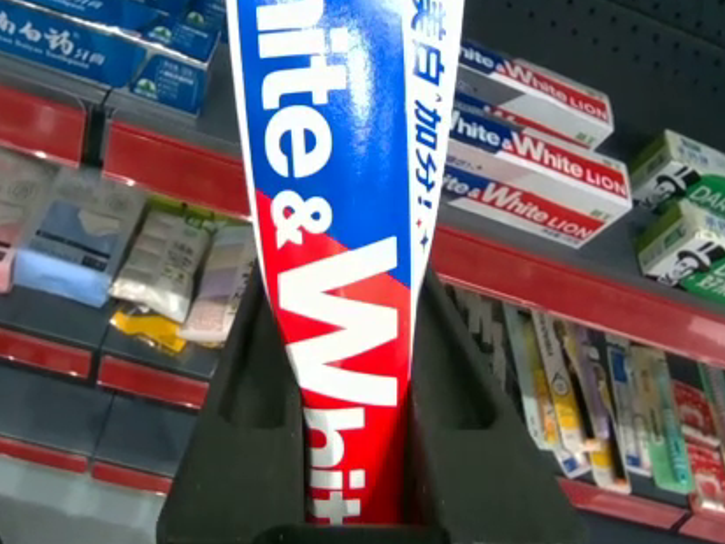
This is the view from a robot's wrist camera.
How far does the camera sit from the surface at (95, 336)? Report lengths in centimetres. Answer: ~69.0 centimetres.
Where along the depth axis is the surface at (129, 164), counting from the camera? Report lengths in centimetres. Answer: ~36.7 centimetres.
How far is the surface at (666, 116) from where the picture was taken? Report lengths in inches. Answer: ~26.8 inches.
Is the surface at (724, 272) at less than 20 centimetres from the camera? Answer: No.
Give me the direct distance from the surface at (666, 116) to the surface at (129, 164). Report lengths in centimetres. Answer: ~58.2 centimetres.
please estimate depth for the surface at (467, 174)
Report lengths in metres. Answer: ~0.402 metres.
